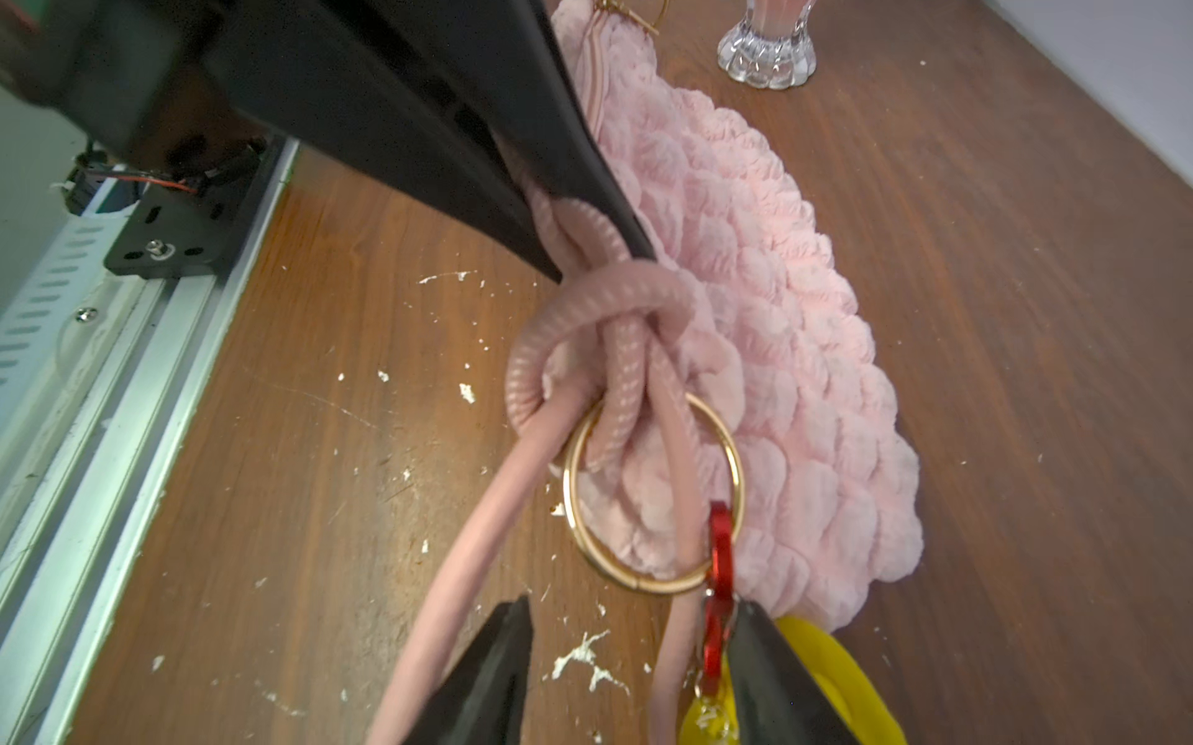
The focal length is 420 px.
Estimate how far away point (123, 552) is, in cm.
19.9
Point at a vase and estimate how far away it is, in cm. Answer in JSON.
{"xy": [764, 50], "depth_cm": 40.1}
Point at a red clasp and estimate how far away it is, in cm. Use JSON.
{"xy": [718, 606], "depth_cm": 8.9}
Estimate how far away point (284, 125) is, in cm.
7.0
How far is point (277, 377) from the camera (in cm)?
24.4
